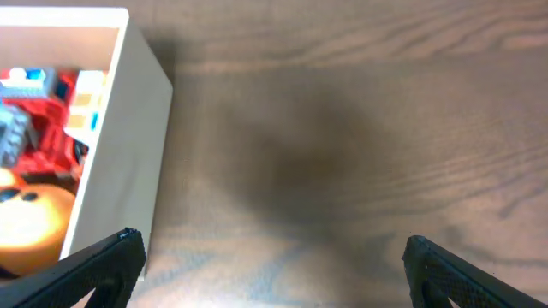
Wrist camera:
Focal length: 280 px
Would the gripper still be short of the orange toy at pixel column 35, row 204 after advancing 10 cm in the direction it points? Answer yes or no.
No.
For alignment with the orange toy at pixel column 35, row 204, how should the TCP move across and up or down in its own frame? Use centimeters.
Left 16.2 cm, down 3.9 cm.
